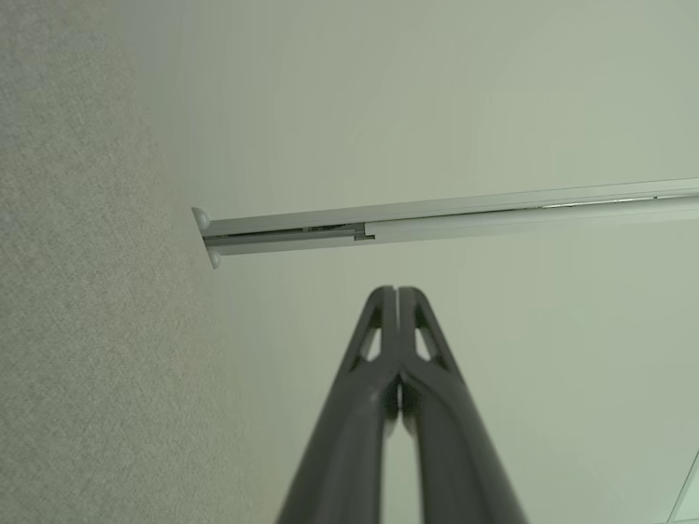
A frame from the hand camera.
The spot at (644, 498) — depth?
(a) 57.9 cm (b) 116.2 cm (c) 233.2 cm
b
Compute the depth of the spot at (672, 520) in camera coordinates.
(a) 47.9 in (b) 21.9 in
a
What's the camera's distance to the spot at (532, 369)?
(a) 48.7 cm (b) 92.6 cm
b
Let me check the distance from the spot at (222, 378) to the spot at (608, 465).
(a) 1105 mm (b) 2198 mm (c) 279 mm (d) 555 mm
a
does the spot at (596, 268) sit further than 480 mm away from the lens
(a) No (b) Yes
b
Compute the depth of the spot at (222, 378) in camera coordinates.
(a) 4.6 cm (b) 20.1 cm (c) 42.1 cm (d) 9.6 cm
c
